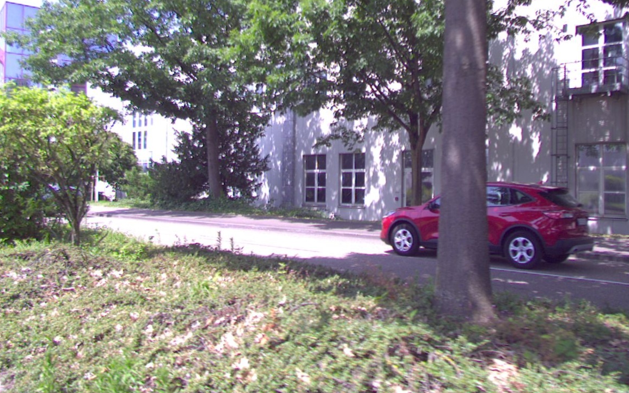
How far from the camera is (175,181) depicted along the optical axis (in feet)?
97.6

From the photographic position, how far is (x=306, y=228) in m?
19.5

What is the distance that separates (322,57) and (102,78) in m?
12.0

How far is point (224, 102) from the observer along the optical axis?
2518cm

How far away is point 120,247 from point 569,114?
19695 millimetres

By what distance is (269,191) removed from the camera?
3605cm

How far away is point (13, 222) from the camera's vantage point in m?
9.76

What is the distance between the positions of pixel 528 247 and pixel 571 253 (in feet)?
2.56

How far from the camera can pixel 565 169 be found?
894 inches

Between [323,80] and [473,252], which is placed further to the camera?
[323,80]

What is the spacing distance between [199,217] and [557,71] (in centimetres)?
1767

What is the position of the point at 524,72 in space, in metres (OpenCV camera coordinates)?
(9.54, -5.48, 23.92)

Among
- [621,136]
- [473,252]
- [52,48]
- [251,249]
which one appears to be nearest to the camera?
[473,252]

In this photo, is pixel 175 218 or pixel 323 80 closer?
pixel 323 80

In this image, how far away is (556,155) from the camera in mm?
22125

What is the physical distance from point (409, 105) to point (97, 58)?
13886 mm

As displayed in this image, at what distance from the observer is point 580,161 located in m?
22.5

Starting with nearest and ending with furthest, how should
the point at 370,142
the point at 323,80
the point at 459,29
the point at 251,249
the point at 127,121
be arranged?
the point at 459,29 → the point at 127,121 → the point at 251,249 → the point at 323,80 → the point at 370,142

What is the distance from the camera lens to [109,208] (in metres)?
34.0

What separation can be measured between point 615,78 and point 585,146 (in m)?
3.63

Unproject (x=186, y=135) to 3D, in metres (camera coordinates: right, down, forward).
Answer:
(-7.27, -3.37, 31.24)

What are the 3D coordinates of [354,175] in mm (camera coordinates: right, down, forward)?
(2337, -1176, 31267)

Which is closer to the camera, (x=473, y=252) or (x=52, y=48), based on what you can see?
(x=473, y=252)
